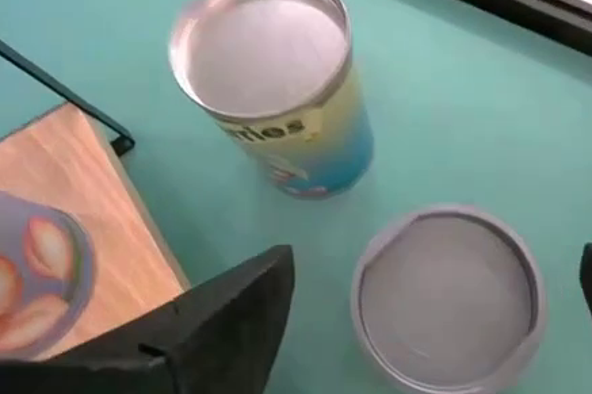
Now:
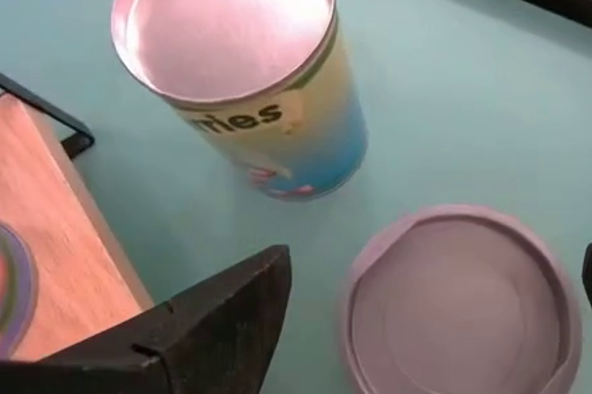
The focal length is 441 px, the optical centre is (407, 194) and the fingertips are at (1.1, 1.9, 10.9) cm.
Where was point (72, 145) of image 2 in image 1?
[117, 147]
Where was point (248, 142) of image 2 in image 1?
[274, 149]
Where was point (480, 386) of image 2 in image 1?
[465, 352]
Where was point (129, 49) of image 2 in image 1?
[181, 71]
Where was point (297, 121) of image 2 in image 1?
[316, 132]
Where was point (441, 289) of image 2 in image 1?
[436, 274]
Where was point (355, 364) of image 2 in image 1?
[364, 332]
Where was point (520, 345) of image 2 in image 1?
[499, 321]
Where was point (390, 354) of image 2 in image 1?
[393, 325]
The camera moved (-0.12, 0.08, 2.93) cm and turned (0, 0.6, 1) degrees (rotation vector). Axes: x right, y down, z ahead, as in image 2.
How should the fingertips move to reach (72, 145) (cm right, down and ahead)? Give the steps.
In image 1: (117, 147)
Lens distortion: small
With the camera's turn undone = (117, 147) rotated by (0, -0.6, -1) degrees = (110, 152)
Disparity in x = 110 − 72 = 38 px
Pixels from centre = 110 − 407 = -297 px
Depth = (focal length × move right − pixels from centre × move ahead) ÷ disparity = (441 × (-0.12) − (-297) × 2.93) ÷ 38 = (-52.92 − (-870.21)) ÷ 38 = 817.29 ÷ 38 = 21.5 cm
Right of the camera ≈ -16.6 cm
Down from the camera ≈ -2.4 cm
From the fingertips = (right, down, depth) − fingertips = (-16.6, -2.4, 21.5) − (1.1, 1.9, 10.9) = (-17.7, -4.3, 10.6) cm
Between the fingers? no
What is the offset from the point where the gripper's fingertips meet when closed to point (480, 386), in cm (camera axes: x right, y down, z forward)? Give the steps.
In image 1: (465, 352)
Lens distortion: small
With the camera's turn undone = (465, 352) rotated by (0, -0.6, -1) degrees = (463, 351)
Disparity in y = 351 − 386 = -35 px
Pixels from centre = 351 − 194 = 157 px
Depth = (focal length × move down − pixels from centre × move ahead) ÷ disparity = (441 × 0.08 − 157 × 2.93) ÷ (-35) = (35.28 − 460.01) ÷ (-35) = -424.73 ÷ (-35) = 12.1 cm
Right of the camera = (x − centre x) × depth ÷ focal length = (480 − 407) × 12.1 ÷ 441 = 2.0 cm
Down from the camera = (y − centre y) × depth ÷ focal length = (386 − 194) × 12.1 ÷ 441 = 5.3 cm
From the fingertips = (right, down, depth) − fingertips = (2.0, 5.3, 12.1) − (1.1, 1.9, 10.9) = (0.9, 3.4, 1.2) cm
Between the fingers? no
